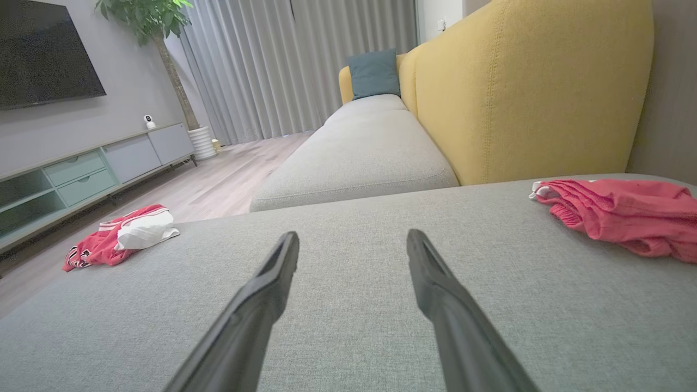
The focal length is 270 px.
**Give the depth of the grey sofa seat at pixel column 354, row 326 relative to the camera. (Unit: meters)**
0.234 m

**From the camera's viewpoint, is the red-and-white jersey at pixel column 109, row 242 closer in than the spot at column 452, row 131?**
Yes

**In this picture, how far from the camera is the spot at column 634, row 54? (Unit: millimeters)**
427 mm

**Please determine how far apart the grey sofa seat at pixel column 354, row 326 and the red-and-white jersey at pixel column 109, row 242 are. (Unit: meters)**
0.511 m

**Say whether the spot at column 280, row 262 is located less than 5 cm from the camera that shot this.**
No

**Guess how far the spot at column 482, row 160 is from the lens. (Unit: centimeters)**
57.3 cm

